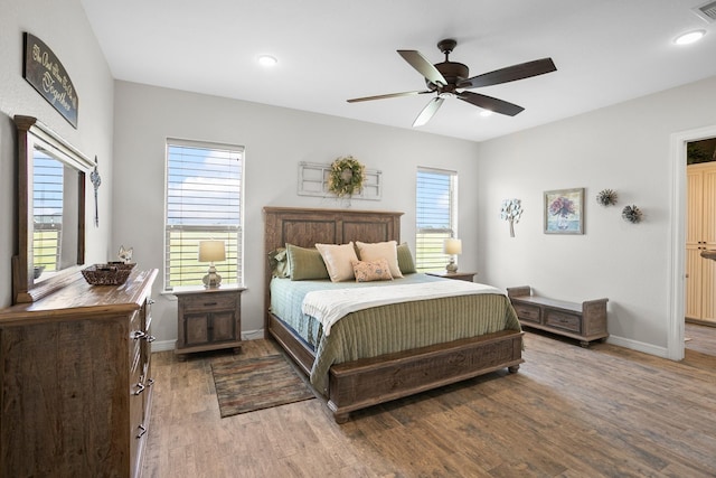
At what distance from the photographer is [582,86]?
3.67m

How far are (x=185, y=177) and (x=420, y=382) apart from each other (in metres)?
3.19

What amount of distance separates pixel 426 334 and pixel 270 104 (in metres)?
3.20

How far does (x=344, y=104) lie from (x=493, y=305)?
280cm

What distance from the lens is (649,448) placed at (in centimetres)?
217

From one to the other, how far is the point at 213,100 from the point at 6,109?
110 inches

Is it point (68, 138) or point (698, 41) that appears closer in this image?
point (68, 138)

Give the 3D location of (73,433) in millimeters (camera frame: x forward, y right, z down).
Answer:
(1409, -1111, 760)

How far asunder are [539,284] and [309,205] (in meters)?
3.36

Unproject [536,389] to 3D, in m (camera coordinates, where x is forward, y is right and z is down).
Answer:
(2.96, 1.46, 1.23)

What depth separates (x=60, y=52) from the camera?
6.79 feet

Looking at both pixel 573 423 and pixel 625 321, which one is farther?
pixel 625 321

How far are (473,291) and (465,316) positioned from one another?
23 cm

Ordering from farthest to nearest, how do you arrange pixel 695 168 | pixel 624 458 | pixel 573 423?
pixel 695 168
pixel 573 423
pixel 624 458

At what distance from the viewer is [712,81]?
343cm

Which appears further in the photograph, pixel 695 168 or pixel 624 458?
pixel 695 168

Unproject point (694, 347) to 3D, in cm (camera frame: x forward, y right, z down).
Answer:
(409, 380, 123)

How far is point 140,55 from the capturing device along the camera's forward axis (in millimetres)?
3131

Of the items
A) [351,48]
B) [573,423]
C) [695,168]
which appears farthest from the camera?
[695,168]

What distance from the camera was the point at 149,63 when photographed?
3.27 m

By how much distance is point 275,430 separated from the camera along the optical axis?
235cm

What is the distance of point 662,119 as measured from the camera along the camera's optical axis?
376cm

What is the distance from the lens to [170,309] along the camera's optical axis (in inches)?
152
